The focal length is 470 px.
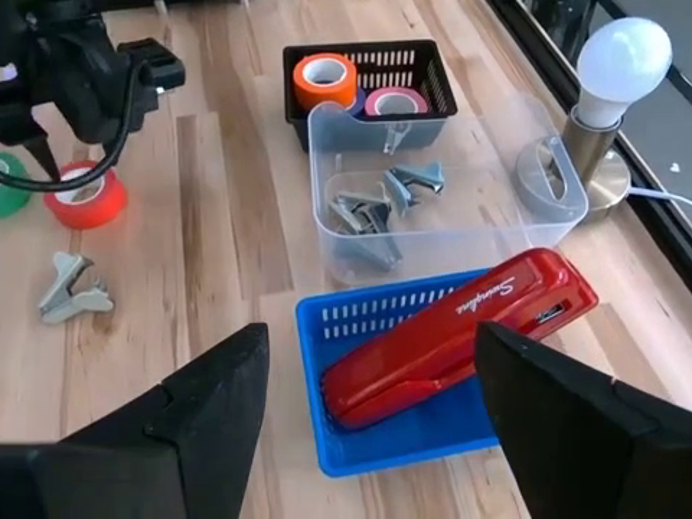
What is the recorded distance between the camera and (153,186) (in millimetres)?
441

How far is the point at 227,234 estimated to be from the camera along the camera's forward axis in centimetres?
41.5

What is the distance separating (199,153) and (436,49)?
259 mm

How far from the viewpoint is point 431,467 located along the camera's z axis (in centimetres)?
31.8

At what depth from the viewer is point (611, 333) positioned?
1.216ft

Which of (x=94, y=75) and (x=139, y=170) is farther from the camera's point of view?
(x=139, y=170)

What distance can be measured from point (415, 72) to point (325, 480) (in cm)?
40.3

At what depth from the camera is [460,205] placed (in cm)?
43.5

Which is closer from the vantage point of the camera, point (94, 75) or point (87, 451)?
point (87, 451)

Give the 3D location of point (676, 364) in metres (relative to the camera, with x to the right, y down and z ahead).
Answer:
(0.250, 0.079, 0.358)

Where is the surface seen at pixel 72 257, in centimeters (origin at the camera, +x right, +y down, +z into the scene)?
(-21.8, -0.2, 36.7)

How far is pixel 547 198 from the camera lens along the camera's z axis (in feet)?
1.356

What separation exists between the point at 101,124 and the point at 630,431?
335 millimetres

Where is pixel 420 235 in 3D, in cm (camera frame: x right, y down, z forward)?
(5.0, -1.6, 31.9)

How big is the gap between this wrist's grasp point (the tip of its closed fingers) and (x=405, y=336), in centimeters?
17.1

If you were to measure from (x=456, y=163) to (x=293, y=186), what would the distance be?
0.161 metres

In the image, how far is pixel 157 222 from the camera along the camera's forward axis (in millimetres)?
420

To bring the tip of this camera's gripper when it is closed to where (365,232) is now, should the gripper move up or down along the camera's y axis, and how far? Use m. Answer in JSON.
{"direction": "up", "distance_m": 0.041}

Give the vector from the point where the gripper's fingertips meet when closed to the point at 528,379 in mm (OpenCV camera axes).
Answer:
(24, 3, -26)

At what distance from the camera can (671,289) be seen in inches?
15.42

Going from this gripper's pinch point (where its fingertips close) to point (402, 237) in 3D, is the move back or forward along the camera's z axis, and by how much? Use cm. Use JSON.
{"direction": "forward", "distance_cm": 20.9}

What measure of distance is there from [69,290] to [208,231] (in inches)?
4.73

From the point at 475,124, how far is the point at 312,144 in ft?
0.686

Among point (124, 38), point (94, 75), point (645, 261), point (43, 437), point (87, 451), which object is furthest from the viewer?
point (124, 38)

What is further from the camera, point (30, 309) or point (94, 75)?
point (30, 309)

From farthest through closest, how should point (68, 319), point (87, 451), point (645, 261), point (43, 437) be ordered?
point (645, 261)
point (68, 319)
point (43, 437)
point (87, 451)

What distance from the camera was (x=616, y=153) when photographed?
0.433 meters
